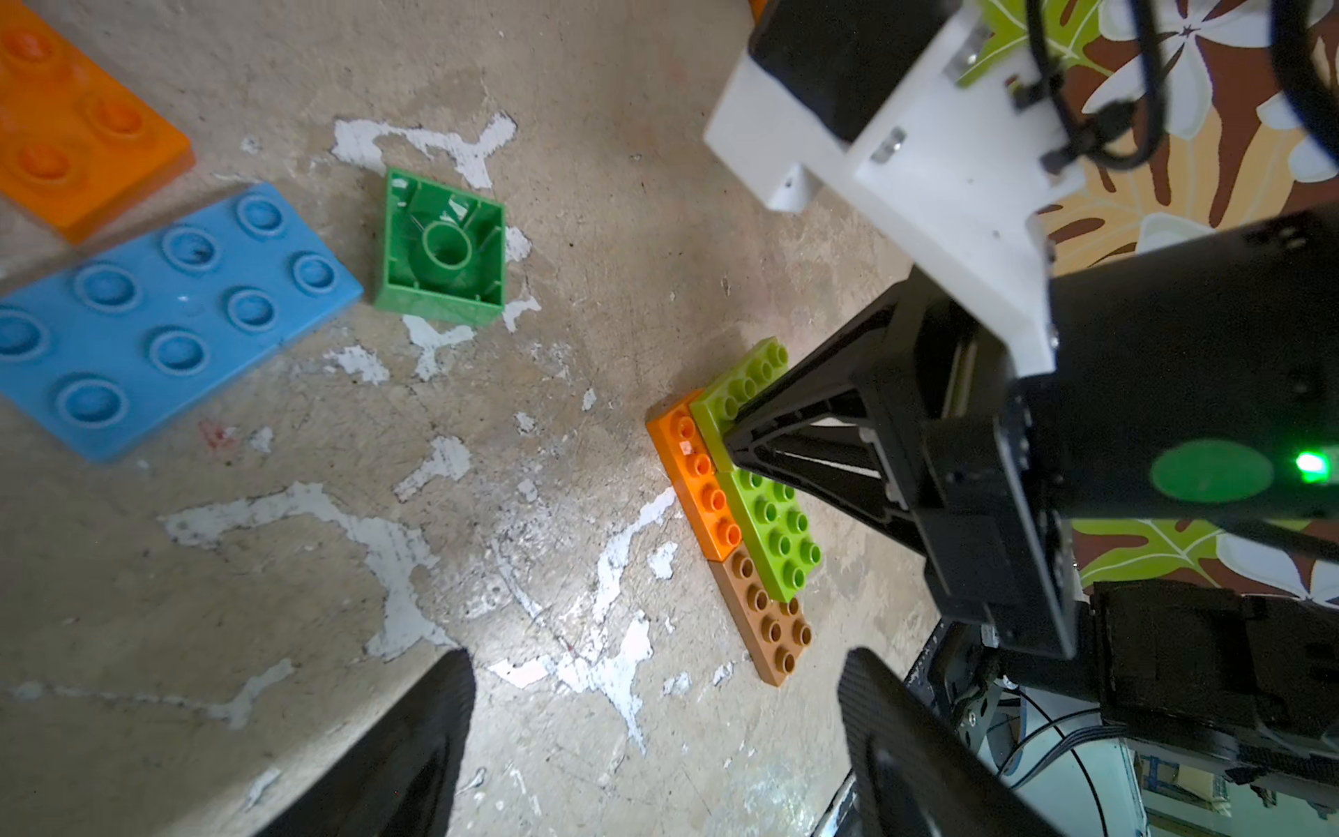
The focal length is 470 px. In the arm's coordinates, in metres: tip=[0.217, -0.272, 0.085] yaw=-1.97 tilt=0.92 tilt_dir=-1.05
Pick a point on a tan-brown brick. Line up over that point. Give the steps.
Tan-brown brick: pixel (768, 622)
Going straight down, the gripper lands at: (518, 619)
Gap right in the picture ≈ 0.111 m
Gap up in the picture ≈ -0.013 m
Picture right, in the arm's axes = (cos(yaw), sin(yaw)) = (cos(-1.97), sin(-1.97)) = (-0.389, -0.921)
Picture up, in the arm's axes = (-sin(yaw), cos(yaw)) = (0.921, -0.389)
Move = gap right × picture right + gap up × picture up = 0.111 × (-0.389, -0.921) + (-0.013) × (0.921, -0.389) = (-0.055, -0.097) m
Target = tip + move = (0.217, -0.272) + (-0.055, -0.097) = (0.162, -0.369) m
Distance to move = √((-0.055)² + (-0.097)²) = 0.112 m
Lined up before moving (within 0.02 m)? 0.112 ≥ 0.02, so no
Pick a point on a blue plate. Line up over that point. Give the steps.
Blue plate: pixel (165, 319)
Going straight down, the gripper lands at: (518, 619)
Gap right in the picture ≈ -0.090 m
Gap up in the picture ≈ 0.070 m
Picture right, in the arm's axes = (cos(yaw), sin(yaw)) = (cos(-1.97), sin(-1.97)) = (-0.389, -0.921)
Picture up, in the arm's axes = (-sin(yaw), cos(yaw)) = (0.921, -0.389)
Move = gap right × picture right + gap up × picture up = -0.090 × (-0.389, -0.921) + 0.070 × (0.921, -0.389) = (0.099, 0.056) m
Target = tip + move = (0.217, -0.272) + (0.099, 0.056) = (0.316, -0.216) m
Distance to move = √(0.099² + 0.056²) = 0.114 m
Lined up before moving (within 0.02 m)? 0.114 ≥ 0.02, so no
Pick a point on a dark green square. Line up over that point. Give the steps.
Dark green square: pixel (441, 245)
Going straight down, the gripper lands at: (518, 619)
Gap right in the picture ≈ -0.039 m
Gap up in the picture ≈ 0.102 m
Picture right, in the arm's axes = (cos(yaw), sin(yaw)) = (cos(-1.97), sin(-1.97)) = (-0.389, -0.921)
Picture up, in the arm's axes = (-sin(yaw), cos(yaw)) = (0.921, -0.389)
Move = gap right × picture right + gap up × picture up = -0.039 × (-0.389, -0.921) + 0.102 × (0.921, -0.389) = (0.109, -0.004) m
Target = tip + move = (0.217, -0.272) + (0.109, -0.004) = (0.326, -0.276) m
Distance to move = √(0.109² + (-0.004)²) = 0.109 m
Lined up before moving (within 0.02 m)? 0.109 ≥ 0.02, so no
